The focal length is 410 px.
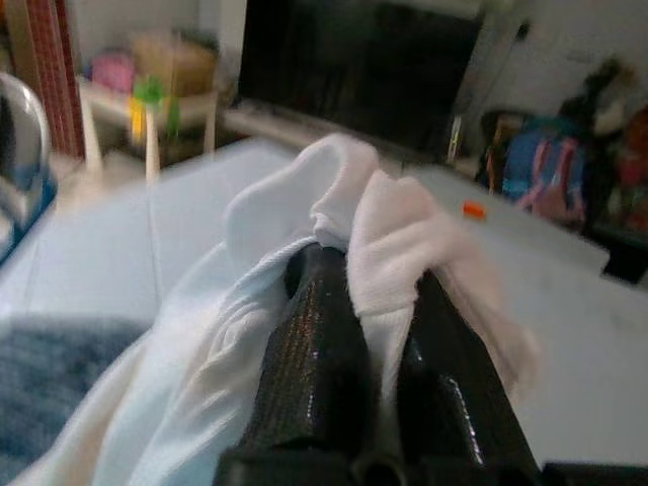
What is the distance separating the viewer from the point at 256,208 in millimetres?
110

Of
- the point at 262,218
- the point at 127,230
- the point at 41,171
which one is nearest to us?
the point at 262,218

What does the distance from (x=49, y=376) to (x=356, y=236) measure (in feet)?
0.847

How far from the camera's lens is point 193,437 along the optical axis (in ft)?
0.253

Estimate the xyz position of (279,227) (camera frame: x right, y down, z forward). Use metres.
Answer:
(-0.011, -0.003, 0.108)

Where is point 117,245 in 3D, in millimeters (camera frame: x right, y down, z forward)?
(-233, 8, 468)

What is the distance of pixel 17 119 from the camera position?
2.611 feet

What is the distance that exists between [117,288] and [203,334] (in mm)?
362

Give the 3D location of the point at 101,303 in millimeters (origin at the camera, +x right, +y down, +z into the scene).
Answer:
(-210, 62, 391)

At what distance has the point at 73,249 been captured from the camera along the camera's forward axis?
44.9cm

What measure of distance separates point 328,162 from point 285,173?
0.013 m

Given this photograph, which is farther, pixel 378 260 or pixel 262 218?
pixel 262 218

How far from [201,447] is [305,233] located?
5.2cm

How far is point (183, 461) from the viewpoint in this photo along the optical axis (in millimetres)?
75

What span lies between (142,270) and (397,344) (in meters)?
0.432

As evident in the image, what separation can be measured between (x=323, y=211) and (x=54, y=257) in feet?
1.457

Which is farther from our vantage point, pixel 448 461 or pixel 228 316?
pixel 228 316

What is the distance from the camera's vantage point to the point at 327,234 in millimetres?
86

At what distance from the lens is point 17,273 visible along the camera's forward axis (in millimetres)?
404

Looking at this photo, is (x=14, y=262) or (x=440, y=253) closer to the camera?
(x=440, y=253)

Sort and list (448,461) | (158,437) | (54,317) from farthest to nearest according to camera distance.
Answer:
(54,317) → (158,437) → (448,461)

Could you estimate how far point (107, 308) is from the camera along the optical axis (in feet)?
1.265

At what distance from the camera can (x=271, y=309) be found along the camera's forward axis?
90mm
